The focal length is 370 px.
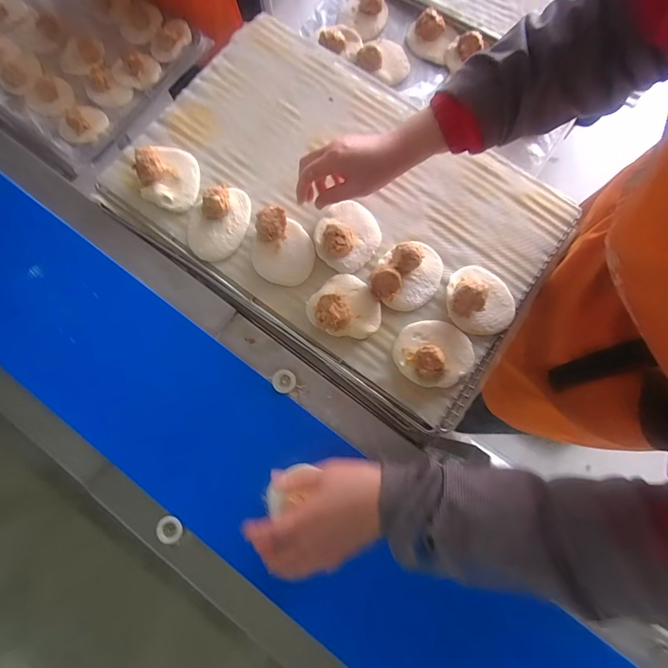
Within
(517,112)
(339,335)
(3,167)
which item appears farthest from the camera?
(3,167)

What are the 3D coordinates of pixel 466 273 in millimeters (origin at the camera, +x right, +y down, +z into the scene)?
(181, -82, 508)

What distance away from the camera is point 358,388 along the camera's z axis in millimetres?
492

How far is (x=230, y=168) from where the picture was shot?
54.5 cm

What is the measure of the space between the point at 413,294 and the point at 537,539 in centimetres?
30.7

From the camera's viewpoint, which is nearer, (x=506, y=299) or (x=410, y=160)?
(x=410, y=160)

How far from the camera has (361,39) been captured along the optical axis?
0.648 m

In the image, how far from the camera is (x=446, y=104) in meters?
0.395

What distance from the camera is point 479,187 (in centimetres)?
55.3

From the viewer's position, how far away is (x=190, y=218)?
1.721 ft

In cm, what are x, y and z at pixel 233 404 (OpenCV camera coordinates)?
(-14.6, 10.2, 53.3)

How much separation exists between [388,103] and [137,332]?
1.685 feet

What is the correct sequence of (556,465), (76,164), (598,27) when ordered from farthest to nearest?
1. (556,465)
2. (76,164)
3. (598,27)

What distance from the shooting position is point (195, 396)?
52.4 centimetres

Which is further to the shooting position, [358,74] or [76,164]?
[76,164]

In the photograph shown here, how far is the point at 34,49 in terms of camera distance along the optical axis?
0.802 m

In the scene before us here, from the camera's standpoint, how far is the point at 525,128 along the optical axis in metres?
0.401

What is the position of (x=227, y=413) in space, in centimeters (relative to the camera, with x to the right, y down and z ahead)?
(-15.4, 11.5, 52.9)

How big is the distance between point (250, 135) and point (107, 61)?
557 mm

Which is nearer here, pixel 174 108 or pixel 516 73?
pixel 516 73

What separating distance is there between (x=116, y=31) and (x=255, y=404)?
0.891 m

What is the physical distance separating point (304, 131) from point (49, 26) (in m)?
0.690

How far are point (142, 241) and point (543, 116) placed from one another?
51.9 centimetres
